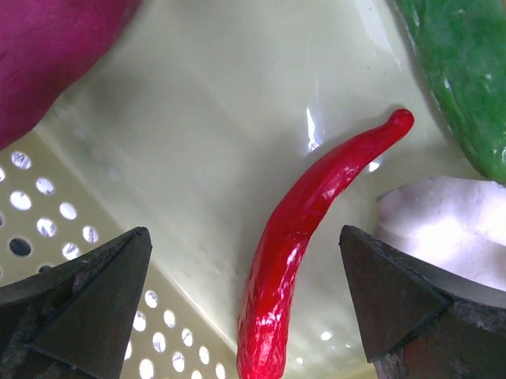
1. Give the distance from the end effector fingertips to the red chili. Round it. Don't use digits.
three centimetres
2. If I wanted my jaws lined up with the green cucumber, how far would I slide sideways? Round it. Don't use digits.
right by nine centimetres
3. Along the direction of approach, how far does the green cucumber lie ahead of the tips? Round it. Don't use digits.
two centimetres
